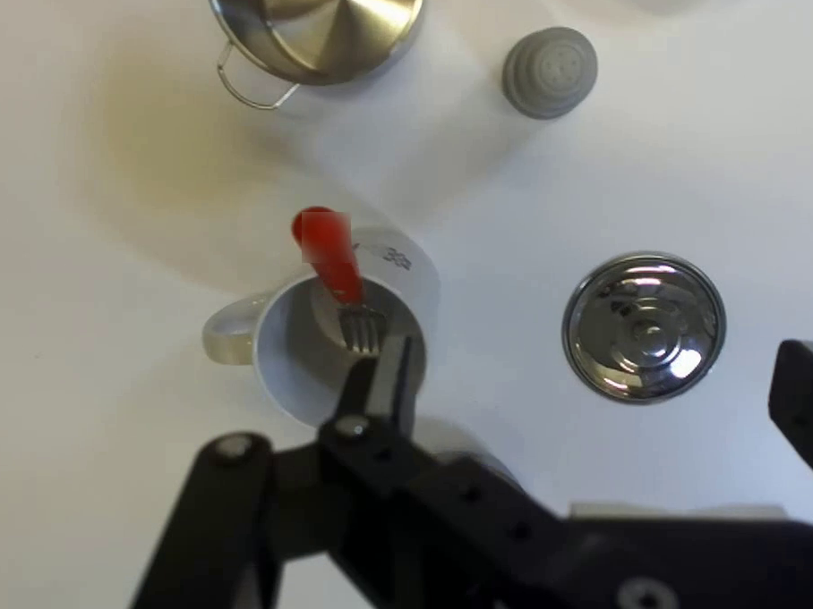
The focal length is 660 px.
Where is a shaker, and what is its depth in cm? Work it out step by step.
Pixel: (552, 73)
Opposite edges: (518, 41), (580, 103)
Span in pixels = √((580 − 518)² + (103 − 41)²) = 88 px
Physical span ≈ 4.2 cm
Distance = focal length × physical span / span in pixels = 660 × 4.2 / 88 = 31.5 cm
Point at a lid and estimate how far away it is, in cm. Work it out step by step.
Pixel: (646, 326)
Opposite edges: (562, 328), (724, 328)
Span in pixels = 724 − 562 = 162 px
Physical span ≈ 9.7 cm
Distance = focal length × physical span / span in pixels = 660 × 9.7 / 162 = 39.5 cm
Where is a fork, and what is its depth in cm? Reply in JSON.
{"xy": [344, 280], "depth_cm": 24.8}
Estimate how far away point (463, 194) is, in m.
0.38
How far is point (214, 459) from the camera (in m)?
0.11
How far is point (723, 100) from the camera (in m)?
0.36
